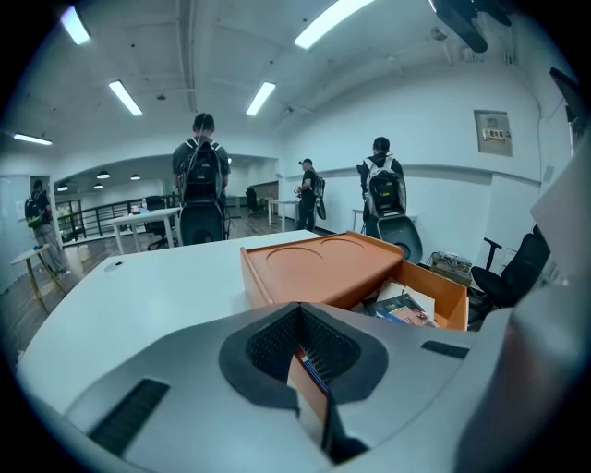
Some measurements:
Query: Relative to the camera, is the surface at (329, 269) farther off than the surface at (307, 202)?
Options: Yes | No
Result: No
Query: Relative to the camera, is the surface at (224, 271) farther off than the surface at (272, 145)?
Options: Yes | No
Result: No
Query: Relative to the camera, is the surface at (329, 115) farther off than the surface at (287, 213)?
Options: No | Yes
Result: No
Query: what depth is the surface at (337, 161) at
Options: 2.70 meters | 8.97 meters | 4.92 meters
Result: 2.70 meters
